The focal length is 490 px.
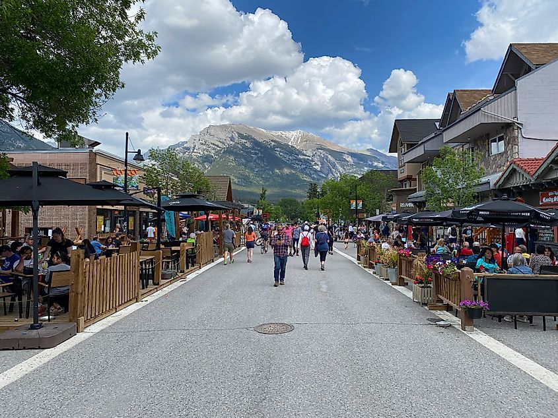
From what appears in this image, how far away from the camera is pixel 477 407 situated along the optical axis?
4887 mm

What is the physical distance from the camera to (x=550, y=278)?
8.22 metres

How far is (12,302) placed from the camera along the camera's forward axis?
366 inches

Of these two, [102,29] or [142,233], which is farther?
[142,233]

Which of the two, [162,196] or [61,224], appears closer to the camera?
[162,196]

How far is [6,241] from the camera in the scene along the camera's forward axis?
1812 centimetres

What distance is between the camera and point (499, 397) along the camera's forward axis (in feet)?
16.9

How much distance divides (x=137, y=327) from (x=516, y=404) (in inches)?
242

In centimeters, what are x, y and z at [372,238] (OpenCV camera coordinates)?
(462, 149, 2434)

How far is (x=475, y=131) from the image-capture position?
27.8 meters

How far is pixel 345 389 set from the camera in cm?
536

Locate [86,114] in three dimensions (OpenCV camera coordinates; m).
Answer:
(-3.87, -1.90, 9.83)

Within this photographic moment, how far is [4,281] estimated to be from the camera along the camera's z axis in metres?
10.1

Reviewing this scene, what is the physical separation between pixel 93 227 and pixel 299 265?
51.7 feet

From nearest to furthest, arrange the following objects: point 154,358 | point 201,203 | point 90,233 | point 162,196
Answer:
point 154,358 < point 201,203 < point 162,196 < point 90,233

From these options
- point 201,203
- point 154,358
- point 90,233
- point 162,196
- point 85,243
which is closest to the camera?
point 154,358

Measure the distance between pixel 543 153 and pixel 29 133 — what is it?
23.1 metres

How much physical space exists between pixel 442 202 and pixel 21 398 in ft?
74.7

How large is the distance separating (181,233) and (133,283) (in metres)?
22.5

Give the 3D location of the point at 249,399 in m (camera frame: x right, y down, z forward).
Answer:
(-0.30, 1.98, 5.09)

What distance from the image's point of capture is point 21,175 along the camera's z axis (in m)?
9.27

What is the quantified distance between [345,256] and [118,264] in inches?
752

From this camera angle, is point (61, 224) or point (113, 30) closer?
point (113, 30)
